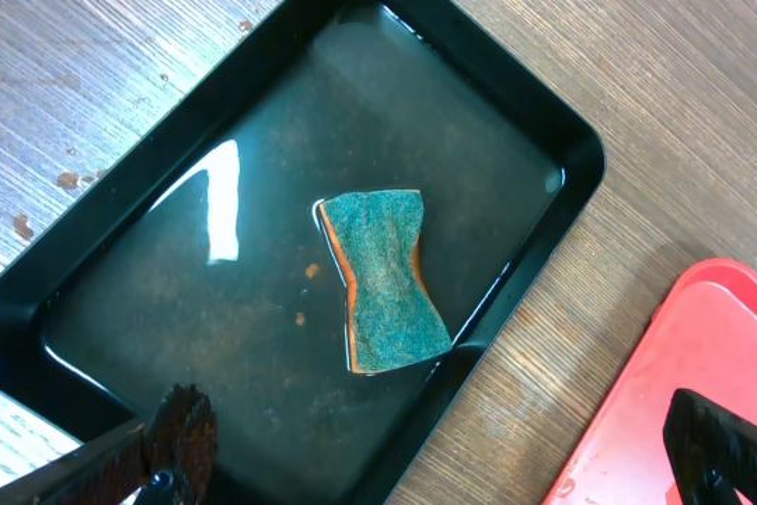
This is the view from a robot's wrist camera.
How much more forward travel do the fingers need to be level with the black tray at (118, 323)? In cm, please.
11.0
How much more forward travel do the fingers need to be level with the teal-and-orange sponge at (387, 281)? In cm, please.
12.6
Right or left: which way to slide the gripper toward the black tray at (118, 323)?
left
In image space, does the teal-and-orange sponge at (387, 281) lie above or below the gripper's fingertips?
above
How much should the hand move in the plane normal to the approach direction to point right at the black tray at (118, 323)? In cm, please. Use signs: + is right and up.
-15.5, -5.4
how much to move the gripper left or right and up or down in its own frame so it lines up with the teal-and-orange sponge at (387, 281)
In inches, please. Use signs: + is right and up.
-1.0, -1.5
